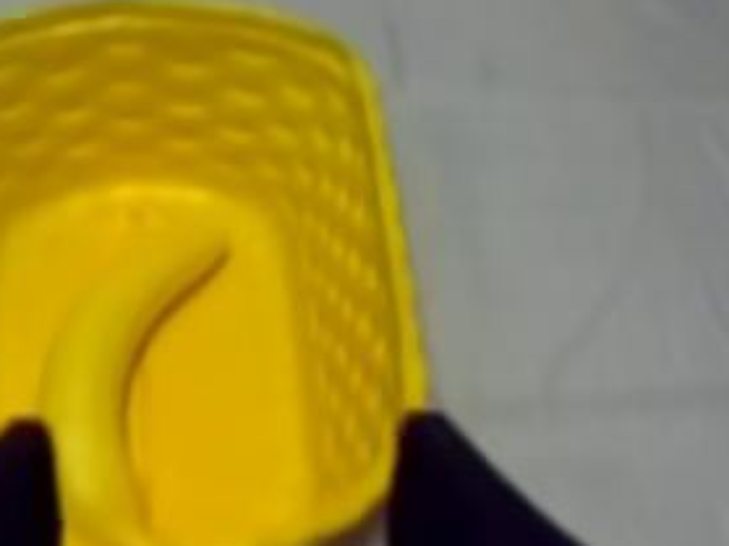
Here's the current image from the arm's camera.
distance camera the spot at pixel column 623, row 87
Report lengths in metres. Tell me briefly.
0.522 metres.

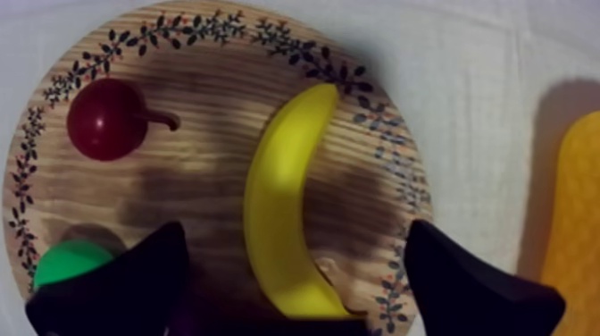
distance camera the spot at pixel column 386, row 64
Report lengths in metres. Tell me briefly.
0.207 metres.

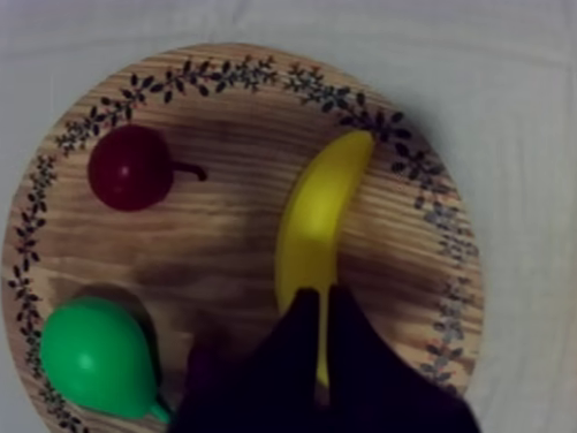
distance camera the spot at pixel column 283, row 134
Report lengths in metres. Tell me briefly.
0.245 metres.

